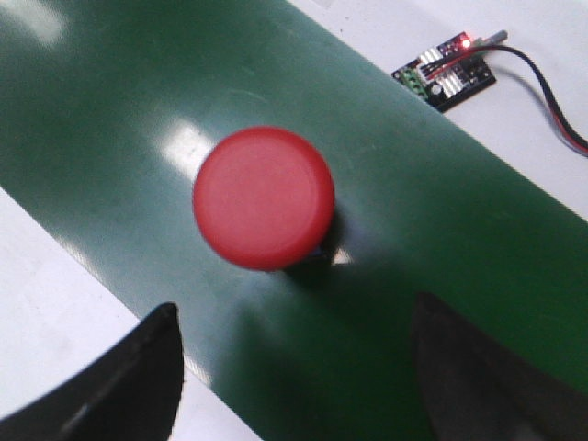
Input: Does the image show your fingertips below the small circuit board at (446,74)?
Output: Yes.
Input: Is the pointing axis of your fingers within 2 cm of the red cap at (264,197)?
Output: No.
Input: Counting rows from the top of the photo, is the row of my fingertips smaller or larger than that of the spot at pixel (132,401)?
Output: Smaller.
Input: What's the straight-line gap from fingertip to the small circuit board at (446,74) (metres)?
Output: 0.19 m.
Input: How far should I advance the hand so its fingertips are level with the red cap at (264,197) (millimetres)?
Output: 13 mm.
